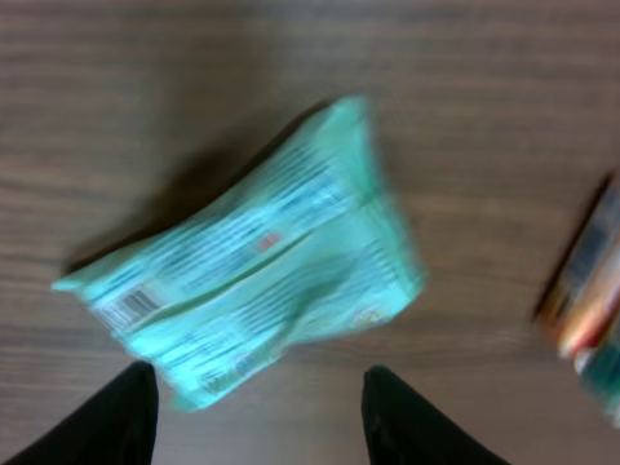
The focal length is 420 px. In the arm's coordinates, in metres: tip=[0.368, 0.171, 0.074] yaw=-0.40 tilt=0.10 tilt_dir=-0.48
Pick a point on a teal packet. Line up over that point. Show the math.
Teal packet: at (286, 270)
Where the gripper would land: (246, 253)
Gap right in the image: about 0.015 m
Gap up in the image: about -0.008 m
Image right, in the arm's axes = (cos(yaw), sin(yaw)) = (cos(-0.40), sin(-0.40)) = (0.921, -0.389)
Image up, in the arm's axes = (-sin(yaw), cos(yaw)) = (0.389, 0.921)
Move = gap right * image right + gap up * image up = 0.015 * (0.921, -0.389) + (-0.008) * (0.389, 0.921) = (0.011, -0.013) m
Target = tip + move = (0.368, 0.171) + (0.011, -0.013) = (0.379, 0.158) m
Length of the move = sqrt(0.011^2 + (-0.013)^2) = 0.017 m
Already lined up (within 0.02 m)? 0.017 < 0.02, so yes
